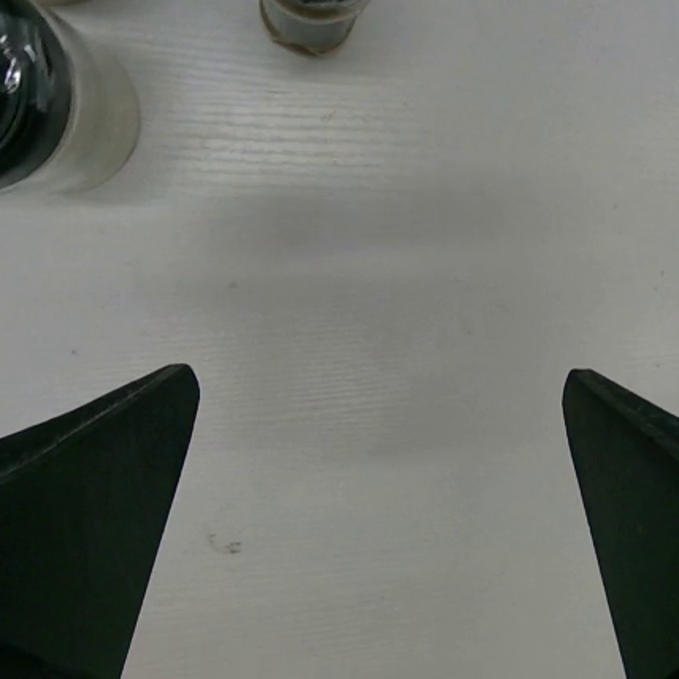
| TCP advance needed to reach the wider jar seen at (x=13, y=103) | 5.4 centimeters |
| lateral correction for the wider jar seen at (x=13, y=103) | left |
